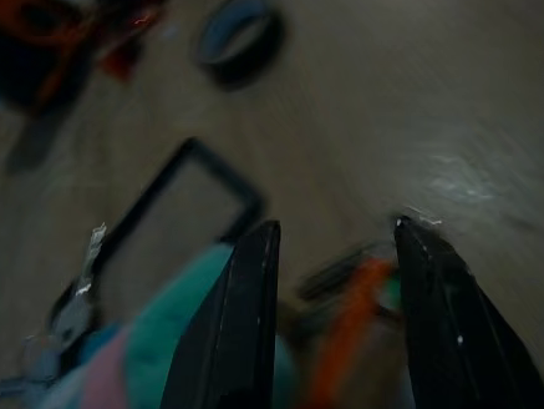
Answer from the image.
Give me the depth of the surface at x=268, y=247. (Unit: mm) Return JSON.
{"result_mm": 98}
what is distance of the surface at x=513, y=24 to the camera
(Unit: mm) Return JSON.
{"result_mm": 154}
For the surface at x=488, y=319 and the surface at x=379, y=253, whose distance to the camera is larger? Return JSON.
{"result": "surface at x=379, y=253"}
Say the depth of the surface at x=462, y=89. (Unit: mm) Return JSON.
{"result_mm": 155}
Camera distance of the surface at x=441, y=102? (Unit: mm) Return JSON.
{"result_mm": 158}
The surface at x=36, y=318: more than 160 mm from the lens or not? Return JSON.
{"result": true}
